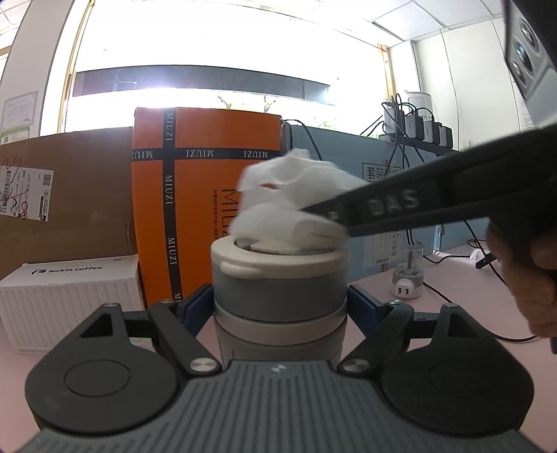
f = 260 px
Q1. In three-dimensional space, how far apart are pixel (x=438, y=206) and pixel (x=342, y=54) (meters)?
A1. My estimate is 3.66 m.

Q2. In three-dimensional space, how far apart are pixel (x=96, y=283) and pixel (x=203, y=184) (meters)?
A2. My estimate is 0.18 m.

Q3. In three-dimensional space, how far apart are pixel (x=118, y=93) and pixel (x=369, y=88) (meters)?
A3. My estimate is 3.33 m.

